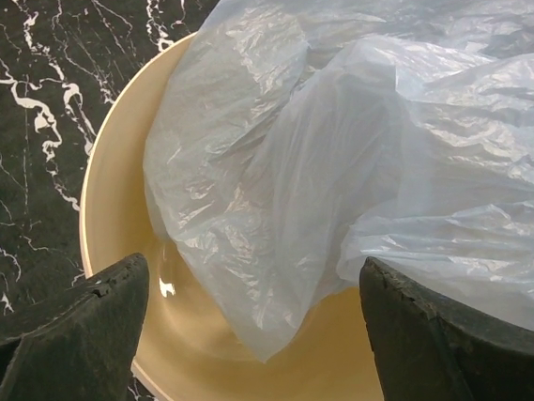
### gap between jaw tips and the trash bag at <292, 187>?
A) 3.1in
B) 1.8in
B

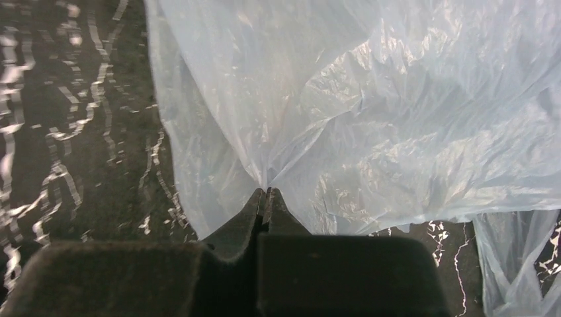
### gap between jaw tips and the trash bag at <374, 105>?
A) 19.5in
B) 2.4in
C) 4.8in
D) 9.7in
C

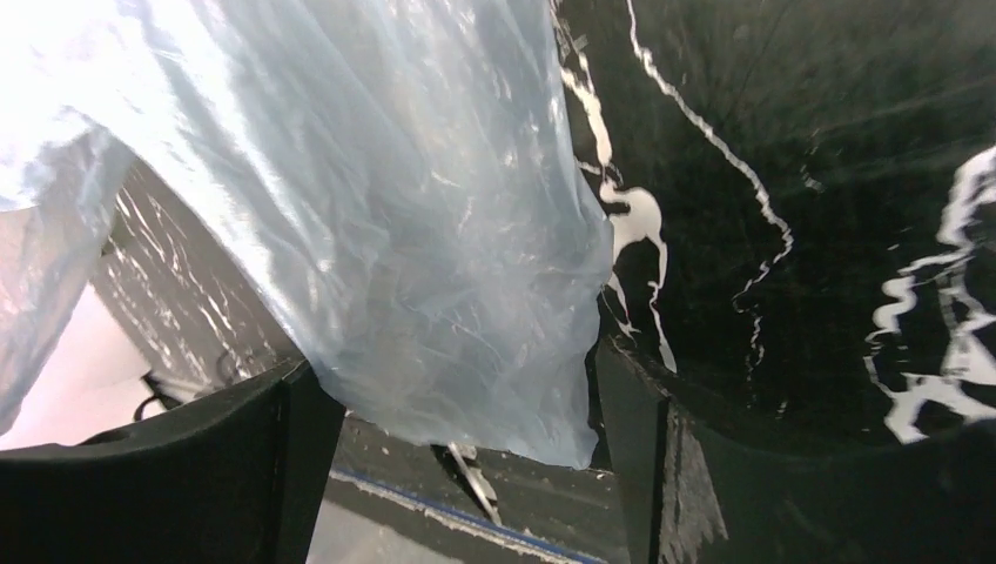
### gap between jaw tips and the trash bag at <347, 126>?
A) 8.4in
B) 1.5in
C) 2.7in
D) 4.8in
C

